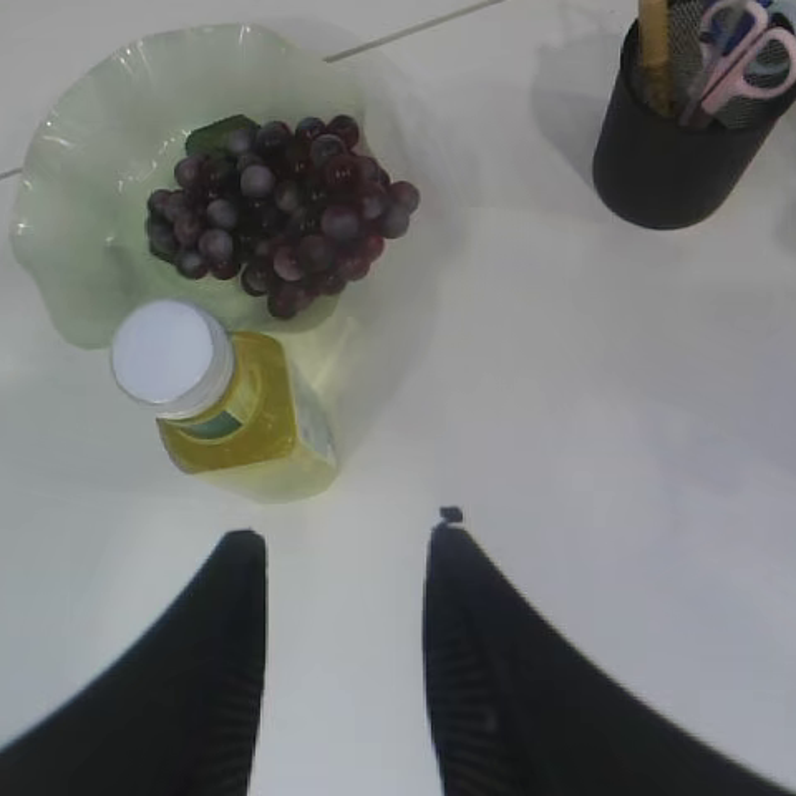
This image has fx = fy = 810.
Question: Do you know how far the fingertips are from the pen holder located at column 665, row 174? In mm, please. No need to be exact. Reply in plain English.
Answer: Distance from the fingertips to the pen holder located at column 665, row 174: 371 mm.

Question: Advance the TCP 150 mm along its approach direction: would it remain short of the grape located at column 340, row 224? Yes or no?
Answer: Yes.

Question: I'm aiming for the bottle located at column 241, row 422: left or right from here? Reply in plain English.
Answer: The lateral correction needed for the bottle located at column 241, row 422 is to the left.

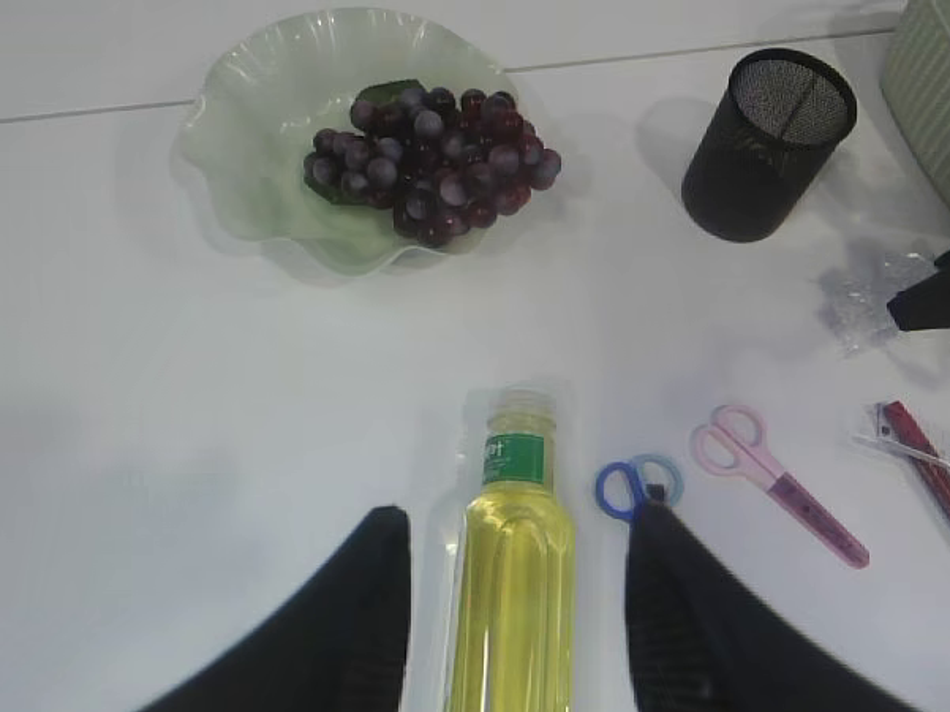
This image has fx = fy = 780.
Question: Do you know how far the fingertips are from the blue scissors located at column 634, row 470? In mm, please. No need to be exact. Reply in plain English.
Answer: Distance from the fingertips to the blue scissors located at column 634, row 470: 367 mm.

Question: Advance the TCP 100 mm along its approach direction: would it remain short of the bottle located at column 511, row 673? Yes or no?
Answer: Yes.

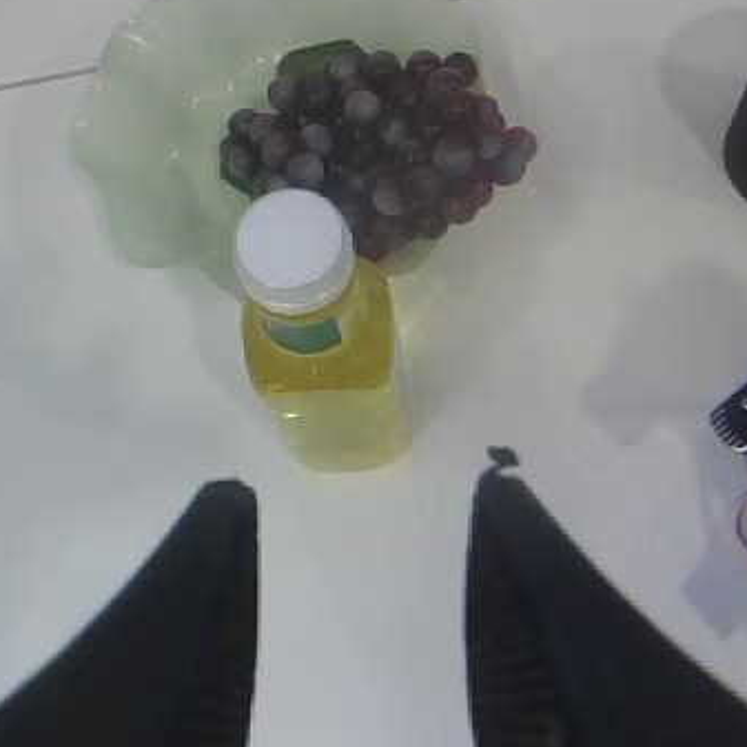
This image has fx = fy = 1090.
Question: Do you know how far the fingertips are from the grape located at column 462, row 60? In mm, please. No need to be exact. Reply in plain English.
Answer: Distance from the fingertips to the grape located at column 462, row 60: 449 mm.

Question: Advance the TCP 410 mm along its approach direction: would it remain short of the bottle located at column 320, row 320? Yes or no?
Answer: No.

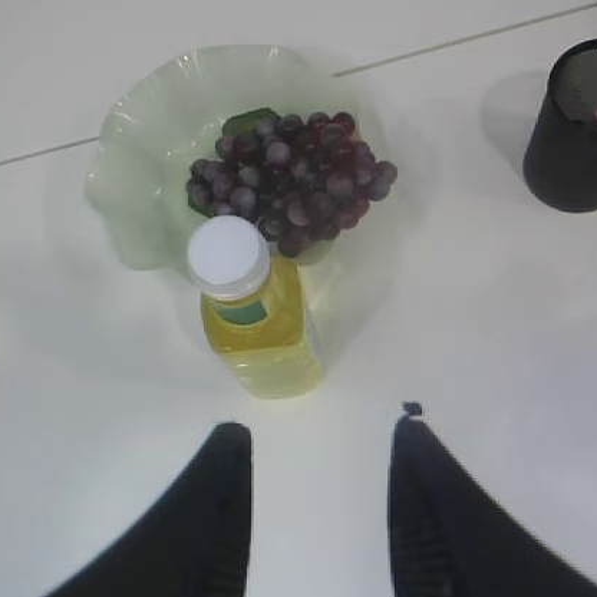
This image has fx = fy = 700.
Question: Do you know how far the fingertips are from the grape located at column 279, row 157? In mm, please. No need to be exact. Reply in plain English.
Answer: Distance from the fingertips to the grape located at column 279, row 157: 414 mm.

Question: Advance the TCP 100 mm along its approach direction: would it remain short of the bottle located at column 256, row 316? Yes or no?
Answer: Yes.

